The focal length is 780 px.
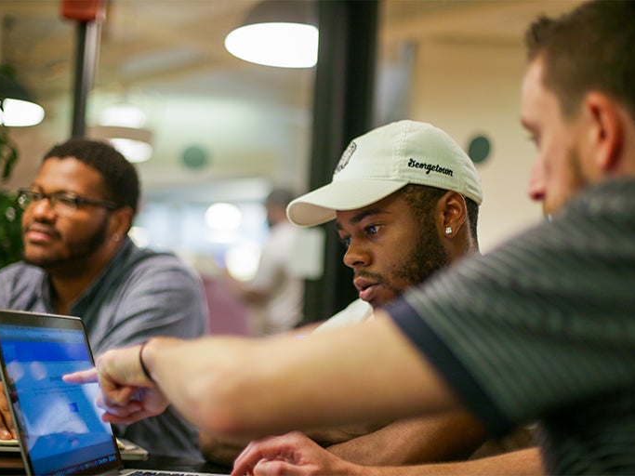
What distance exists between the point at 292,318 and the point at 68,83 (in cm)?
222

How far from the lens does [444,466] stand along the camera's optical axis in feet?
4.14

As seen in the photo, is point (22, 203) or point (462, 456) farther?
point (22, 203)

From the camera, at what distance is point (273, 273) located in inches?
198

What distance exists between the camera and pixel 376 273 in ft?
5.37

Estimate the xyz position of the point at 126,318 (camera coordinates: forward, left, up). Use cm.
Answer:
(203, 50, -21)

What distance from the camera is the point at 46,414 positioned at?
117 centimetres

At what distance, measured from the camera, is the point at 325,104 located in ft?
11.5

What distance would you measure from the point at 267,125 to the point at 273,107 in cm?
62

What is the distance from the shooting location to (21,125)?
3714 mm

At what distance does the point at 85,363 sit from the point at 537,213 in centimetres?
379

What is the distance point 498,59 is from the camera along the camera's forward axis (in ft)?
18.4

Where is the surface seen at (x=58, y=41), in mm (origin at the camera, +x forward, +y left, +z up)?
(6138, 2044, 1549)

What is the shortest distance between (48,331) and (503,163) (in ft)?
14.4

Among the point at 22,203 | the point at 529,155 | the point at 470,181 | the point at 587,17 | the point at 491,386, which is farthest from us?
the point at 529,155

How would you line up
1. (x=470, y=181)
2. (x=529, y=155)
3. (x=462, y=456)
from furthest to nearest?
(x=529, y=155), (x=470, y=181), (x=462, y=456)

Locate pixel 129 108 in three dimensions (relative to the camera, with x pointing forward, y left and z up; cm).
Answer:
(615, 148, 102)

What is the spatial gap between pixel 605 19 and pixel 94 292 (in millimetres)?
1690

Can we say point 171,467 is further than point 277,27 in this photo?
No

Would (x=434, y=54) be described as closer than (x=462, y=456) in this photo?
No

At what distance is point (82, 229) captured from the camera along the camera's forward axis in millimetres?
2311

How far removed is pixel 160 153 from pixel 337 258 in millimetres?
6770

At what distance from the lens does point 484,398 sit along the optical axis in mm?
708
